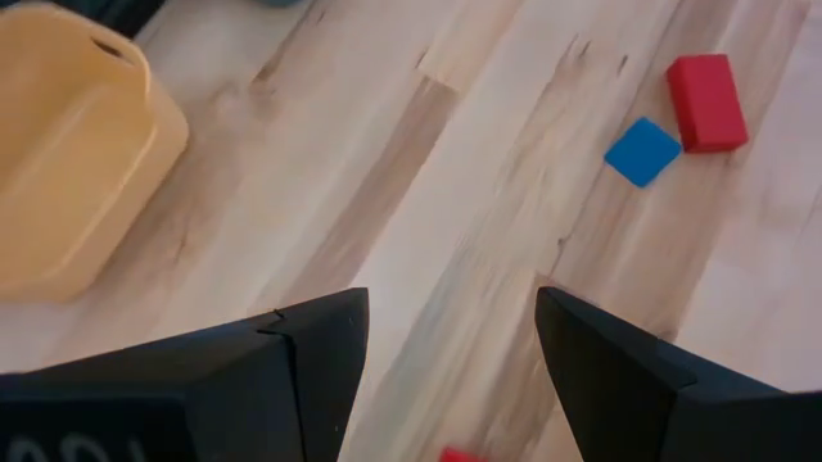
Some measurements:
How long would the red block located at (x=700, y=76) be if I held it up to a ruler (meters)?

Approx. 0.064m.

